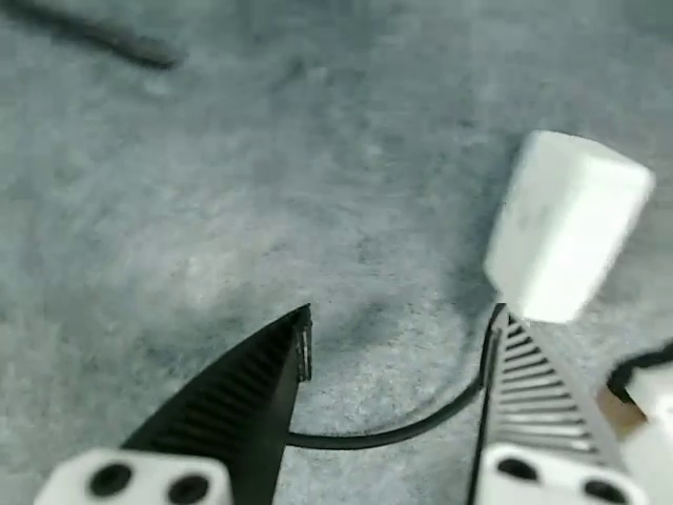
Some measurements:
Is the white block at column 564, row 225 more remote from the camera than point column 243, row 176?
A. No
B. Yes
A
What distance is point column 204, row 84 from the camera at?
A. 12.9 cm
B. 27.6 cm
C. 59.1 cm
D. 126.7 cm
A
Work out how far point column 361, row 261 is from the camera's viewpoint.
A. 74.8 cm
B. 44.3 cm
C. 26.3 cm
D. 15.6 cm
D
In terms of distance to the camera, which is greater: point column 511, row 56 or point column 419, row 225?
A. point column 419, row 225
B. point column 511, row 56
A
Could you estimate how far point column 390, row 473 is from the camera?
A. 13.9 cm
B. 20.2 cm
B
